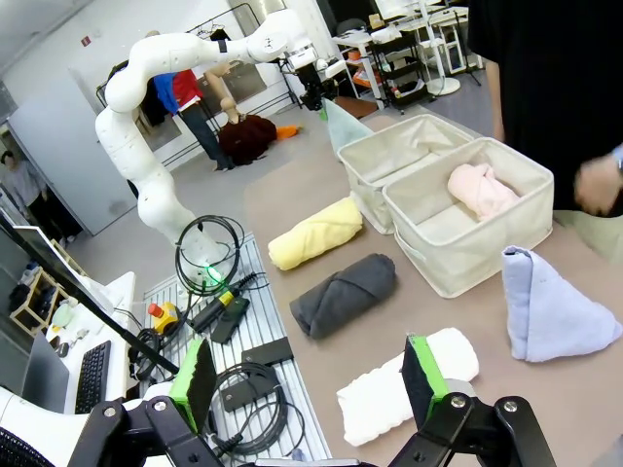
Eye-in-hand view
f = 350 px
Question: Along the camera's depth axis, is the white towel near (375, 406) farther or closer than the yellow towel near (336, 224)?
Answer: closer

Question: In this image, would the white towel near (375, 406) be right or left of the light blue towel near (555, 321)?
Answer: left

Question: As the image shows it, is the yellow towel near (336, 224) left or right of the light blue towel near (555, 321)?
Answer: left

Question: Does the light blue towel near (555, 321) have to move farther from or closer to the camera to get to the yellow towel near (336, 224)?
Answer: farther

